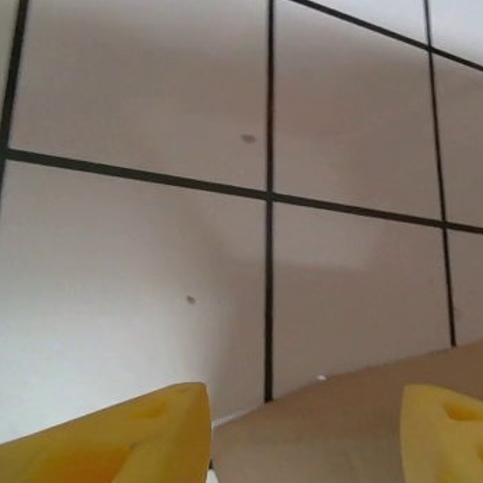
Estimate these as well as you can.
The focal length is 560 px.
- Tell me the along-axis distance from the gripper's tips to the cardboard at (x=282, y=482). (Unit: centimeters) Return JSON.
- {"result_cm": 3.1}
